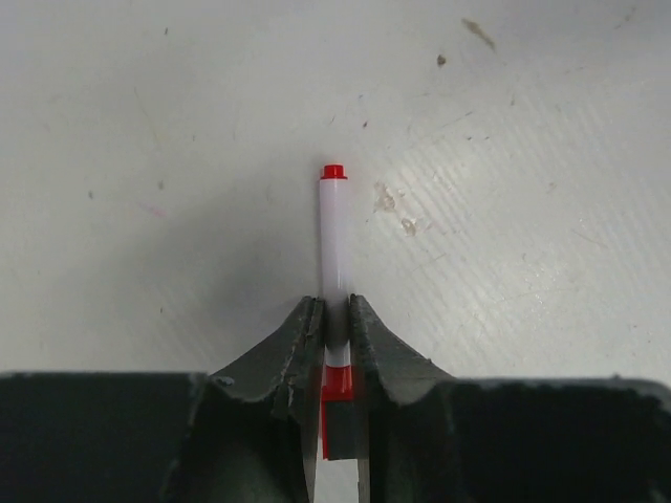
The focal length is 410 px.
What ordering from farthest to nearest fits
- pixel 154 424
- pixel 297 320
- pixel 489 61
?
1. pixel 489 61
2. pixel 297 320
3. pixel 154 424

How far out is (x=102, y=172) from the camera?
0.488ft

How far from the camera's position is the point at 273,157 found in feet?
0.487

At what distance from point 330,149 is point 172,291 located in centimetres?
7.9

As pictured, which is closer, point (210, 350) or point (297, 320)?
point (297, 320)

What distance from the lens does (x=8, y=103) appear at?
14.7 cm

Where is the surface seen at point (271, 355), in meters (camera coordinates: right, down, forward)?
(-0.014, 0.022, 0.090)

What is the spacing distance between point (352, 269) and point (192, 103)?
3.28 inches

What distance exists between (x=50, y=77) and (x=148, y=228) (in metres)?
0.064

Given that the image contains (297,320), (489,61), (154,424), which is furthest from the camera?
(489,61)

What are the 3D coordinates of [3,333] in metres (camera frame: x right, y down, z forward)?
(-0.126, 0.030, 0.154)

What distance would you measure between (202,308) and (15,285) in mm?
71

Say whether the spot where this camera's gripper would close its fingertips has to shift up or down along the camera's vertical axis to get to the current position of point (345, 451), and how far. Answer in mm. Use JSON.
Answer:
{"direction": "down", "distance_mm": 52}

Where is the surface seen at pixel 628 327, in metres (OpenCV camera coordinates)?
(0.111, 0.027, 0.154)

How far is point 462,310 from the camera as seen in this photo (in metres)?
0.153

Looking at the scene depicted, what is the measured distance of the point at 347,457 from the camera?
147mm

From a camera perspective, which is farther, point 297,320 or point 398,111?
point 398,111

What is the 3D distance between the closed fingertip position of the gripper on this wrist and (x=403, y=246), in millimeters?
33

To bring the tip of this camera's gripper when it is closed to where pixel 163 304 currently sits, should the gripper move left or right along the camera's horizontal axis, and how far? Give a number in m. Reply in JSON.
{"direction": "left", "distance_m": 0.065}

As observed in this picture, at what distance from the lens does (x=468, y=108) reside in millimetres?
147

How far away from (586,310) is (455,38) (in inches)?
4.38

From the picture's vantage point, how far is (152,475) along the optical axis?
30mm

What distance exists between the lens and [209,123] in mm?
147

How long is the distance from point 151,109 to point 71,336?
3.55 inches

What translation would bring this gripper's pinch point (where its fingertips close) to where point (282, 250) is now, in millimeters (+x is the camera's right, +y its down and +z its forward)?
(-20, -20, 2)

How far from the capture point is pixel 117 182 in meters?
0.149
